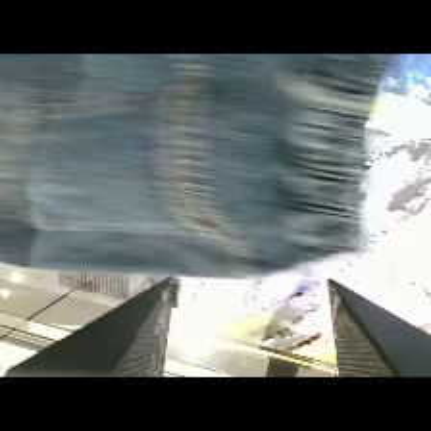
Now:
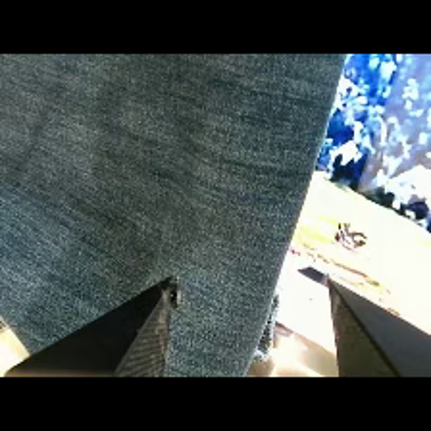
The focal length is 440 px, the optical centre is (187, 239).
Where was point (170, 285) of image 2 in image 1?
on the gripper
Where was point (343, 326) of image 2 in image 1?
on the gripper
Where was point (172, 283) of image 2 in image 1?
on the gripper
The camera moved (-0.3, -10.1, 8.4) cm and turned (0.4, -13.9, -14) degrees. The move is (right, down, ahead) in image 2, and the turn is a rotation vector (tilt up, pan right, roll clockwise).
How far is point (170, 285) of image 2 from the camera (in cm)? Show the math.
In image 1: it moves with the camera, so can't triangulate
Depth by eye ≈ 15.8 cm
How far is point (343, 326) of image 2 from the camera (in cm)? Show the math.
In image 1: it moves with the camera, so can't triangulate
Depth by eye ≈ 14.2 cm
